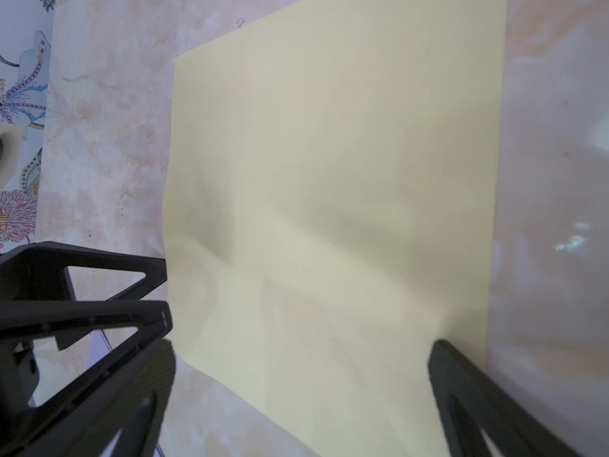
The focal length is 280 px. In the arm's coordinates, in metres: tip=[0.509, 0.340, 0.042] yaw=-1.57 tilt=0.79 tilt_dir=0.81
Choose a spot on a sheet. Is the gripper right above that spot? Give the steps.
Sheet: pixel (328, 205)
Going straight down, the gripper lands at: (341, 335)
Error right in the image ≈ -0.005 m
Error up in the image ≈ 0.051 m
Image right, in the arm's axes = (cos(yaw), sin(yaw)) = (cos(-1.57), sin(-1.57)) = (0.001, -1.000)
Image up, in the arm's axes = (-sin(yaw), cos(yaw)) = (1.000, 0.001)
Move = error right * image right + error up * image up = -0.005 * (0.001, -1.000) + 0.051 * (1.000, 0.001) = (0.051, 0.005) m
Goal = tip + move = (0.509, 0.340) + (0.051, 0.005) = (0.560, 0.345) m
Length of the move = sqrt(0.051^2 + 0.005^2) = 0.051 m
Lined up (within 0.02 m)? 0.051 >= 0.02, so no
